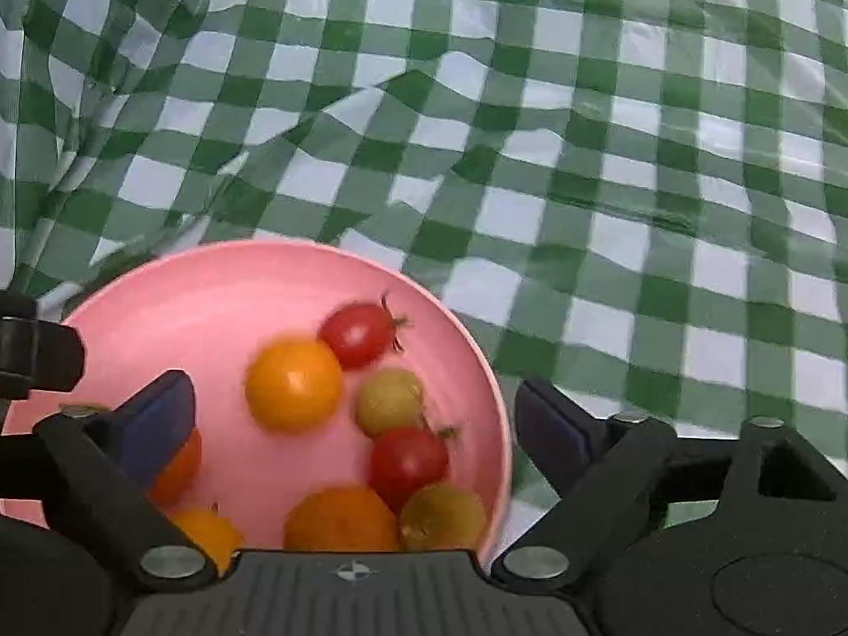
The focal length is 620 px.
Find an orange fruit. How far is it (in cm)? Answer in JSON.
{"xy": [295, 376], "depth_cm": 22.3}
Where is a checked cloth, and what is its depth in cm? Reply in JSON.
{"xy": [616, 15], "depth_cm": 38.8}
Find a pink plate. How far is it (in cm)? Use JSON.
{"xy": [199, 309], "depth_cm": 27.6}
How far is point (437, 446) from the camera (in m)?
0.209
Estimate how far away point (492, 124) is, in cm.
37.4
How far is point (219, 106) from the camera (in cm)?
39.2
